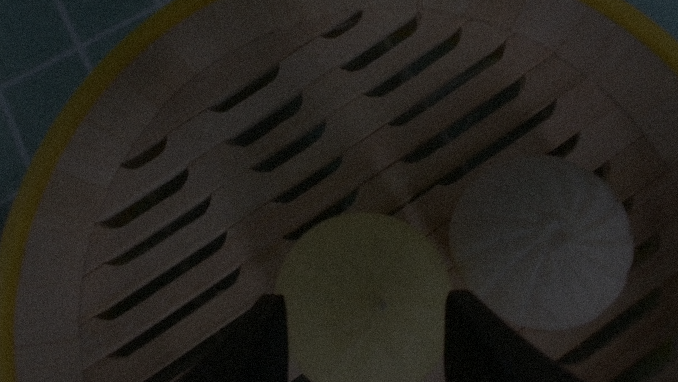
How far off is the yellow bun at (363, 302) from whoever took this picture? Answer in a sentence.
Relative to the camera, the yellow bun at (363, 302) sits at a depth of 13.8 centimeters.
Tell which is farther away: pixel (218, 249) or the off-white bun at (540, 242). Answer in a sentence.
For pixel (218, 249) versus the off-white bun at (540, 242), the deeper object is pixel (218, 249).
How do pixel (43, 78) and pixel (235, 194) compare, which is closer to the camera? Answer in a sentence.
Of pixel (43, 78) and pixel (235, 194), the one in front from the camera's view is pixel (235, 194).
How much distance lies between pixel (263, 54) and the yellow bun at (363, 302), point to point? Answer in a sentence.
The segment joining pixel (263, 54) and the yellow bun at (363, 302) has a length of 10.2 centimeters.
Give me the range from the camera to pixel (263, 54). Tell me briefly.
The photo places pixel (263, 54) at a depth of 19.0 centimeters.
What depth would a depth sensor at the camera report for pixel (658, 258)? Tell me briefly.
The range from the camera to pixel (658, 258) is 16.9 centimeters.
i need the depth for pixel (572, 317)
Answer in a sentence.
As far as I can tell, pixel (572, 317) is 14.2 centimeters from the camera.
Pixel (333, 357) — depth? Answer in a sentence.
From the viewpoint of this photo, pixel (333, 357) is 14.0 centimeters away.
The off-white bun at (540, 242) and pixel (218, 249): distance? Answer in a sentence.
Between the off-white bun at (540, 242) and pixel (218, 249), the distance is 10.9 centimeters.
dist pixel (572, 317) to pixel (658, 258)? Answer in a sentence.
Pixel (658, 258) lies at a distance from pixel (572, 317) of about 5.0 centimeters.
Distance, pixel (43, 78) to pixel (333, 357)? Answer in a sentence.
The segment joining pixel (43, 78) and pixel (333, 357) has a length of 19.1 centimeters.
